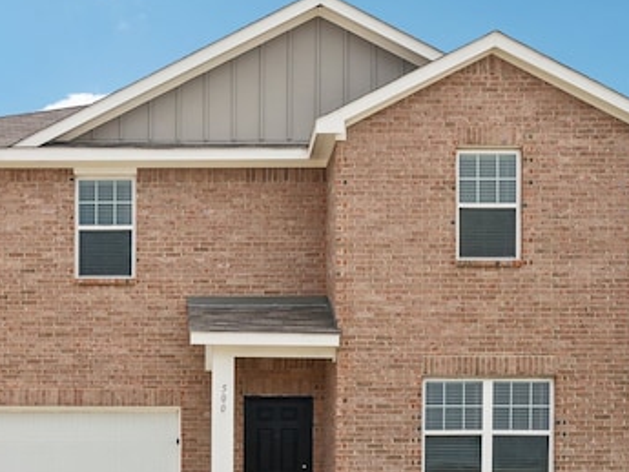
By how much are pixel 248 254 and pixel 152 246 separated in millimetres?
1472

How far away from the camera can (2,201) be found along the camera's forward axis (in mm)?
19664

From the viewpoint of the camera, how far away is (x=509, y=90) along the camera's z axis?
1887 centimetres

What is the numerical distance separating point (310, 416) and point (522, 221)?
4239mm

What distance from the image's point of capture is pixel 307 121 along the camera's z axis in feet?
66.9

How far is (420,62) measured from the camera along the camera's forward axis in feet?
68.0

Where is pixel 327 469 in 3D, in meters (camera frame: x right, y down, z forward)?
(0.18, 3.39, 19.17)

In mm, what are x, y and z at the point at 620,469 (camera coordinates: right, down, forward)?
(4284, 3274, 18866)

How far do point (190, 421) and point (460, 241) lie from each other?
4.85 metres

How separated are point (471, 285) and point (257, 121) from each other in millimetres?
4248

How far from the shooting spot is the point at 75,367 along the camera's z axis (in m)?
19.6

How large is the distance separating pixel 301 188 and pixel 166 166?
2.09 metres

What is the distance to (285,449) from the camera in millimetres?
19631

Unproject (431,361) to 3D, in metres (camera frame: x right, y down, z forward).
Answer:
(1.63, 1.76, 18.60)

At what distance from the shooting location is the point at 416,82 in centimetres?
1851

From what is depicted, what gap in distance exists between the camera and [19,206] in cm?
1969

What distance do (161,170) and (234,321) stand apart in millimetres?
2798

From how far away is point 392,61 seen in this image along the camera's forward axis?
20.8m
